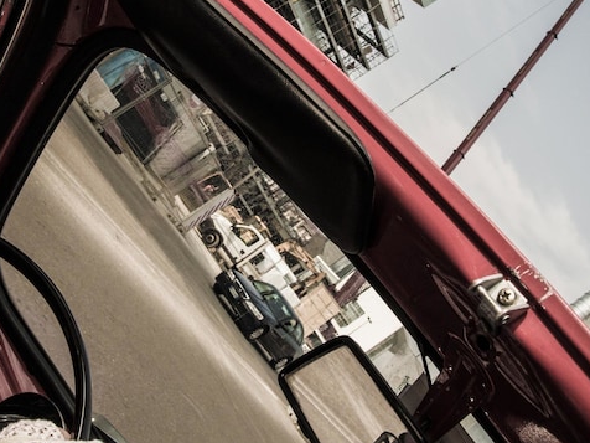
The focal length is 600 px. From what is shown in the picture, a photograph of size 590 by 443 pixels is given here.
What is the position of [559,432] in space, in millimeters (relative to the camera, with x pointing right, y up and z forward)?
(503, -403, 1172)

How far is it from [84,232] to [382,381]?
12.6ft

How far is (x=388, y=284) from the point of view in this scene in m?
1.50

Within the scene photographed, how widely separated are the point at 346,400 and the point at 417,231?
47 cm

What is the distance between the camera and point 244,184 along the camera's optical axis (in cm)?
465

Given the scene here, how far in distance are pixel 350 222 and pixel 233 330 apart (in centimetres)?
796

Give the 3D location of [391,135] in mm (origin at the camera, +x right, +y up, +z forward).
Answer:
(224, 201, 1438)

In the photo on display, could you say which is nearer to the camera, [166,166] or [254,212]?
[166,166]

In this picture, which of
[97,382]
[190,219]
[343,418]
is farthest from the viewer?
[190,219]

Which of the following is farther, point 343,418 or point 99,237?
point 99,237

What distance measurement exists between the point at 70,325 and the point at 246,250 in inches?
490

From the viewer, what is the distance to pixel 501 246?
4.24 ft

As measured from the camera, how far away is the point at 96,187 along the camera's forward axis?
591cm

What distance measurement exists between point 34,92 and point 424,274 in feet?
5.04

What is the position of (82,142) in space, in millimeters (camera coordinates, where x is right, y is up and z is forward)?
(-1910, 710, 5356)

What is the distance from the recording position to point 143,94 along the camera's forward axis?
103 inches

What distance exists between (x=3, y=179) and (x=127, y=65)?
644 millimetres

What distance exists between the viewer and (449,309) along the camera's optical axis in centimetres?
134

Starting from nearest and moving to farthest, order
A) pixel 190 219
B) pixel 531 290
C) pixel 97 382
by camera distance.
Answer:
1. pixel 531 290
2. pixel 97 382
3. pixel 190 219

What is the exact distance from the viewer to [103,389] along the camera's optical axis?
2985 millimetres

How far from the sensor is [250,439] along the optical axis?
131 inches

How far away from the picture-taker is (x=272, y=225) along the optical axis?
11.2m

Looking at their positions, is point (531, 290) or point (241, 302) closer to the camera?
point (531, 290)
